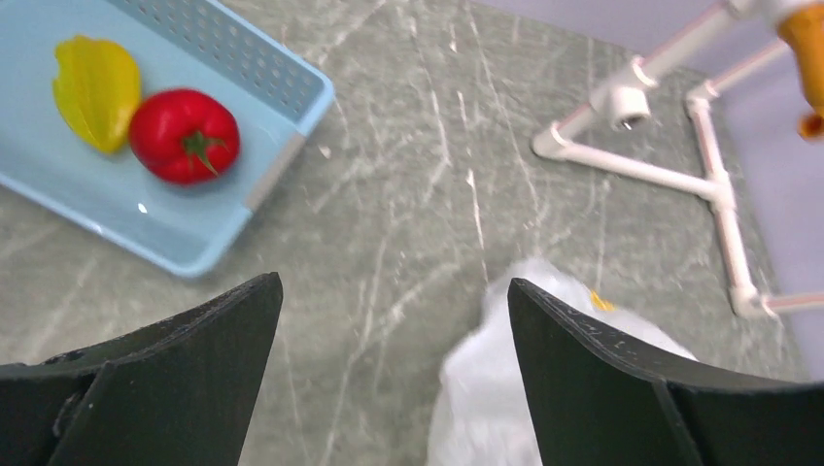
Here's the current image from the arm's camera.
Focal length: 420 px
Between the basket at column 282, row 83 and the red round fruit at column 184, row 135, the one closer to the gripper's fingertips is the red round fruit.
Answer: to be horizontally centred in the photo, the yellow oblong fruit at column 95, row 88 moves right.
